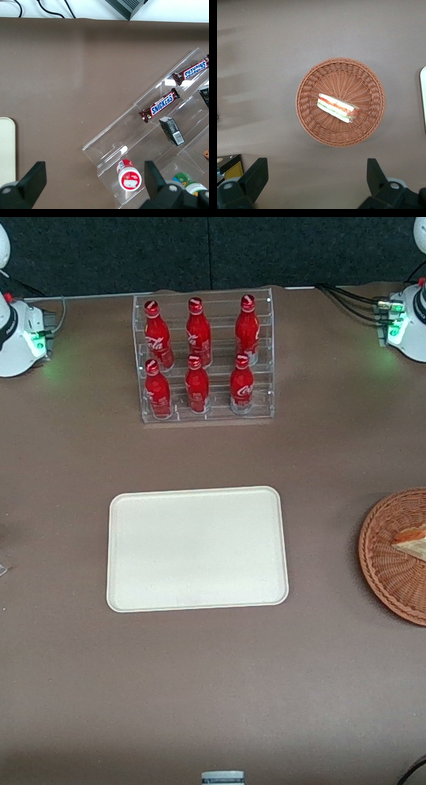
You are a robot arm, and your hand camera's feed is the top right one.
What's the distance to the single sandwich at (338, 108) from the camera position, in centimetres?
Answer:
50.9 cm
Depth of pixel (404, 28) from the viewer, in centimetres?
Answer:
56.7 cm
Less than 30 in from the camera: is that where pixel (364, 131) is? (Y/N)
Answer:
Y
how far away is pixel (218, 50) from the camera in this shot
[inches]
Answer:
24.7 in
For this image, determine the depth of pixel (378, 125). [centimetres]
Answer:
54.5 cm
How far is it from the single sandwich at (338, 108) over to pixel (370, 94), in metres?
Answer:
0.145 m
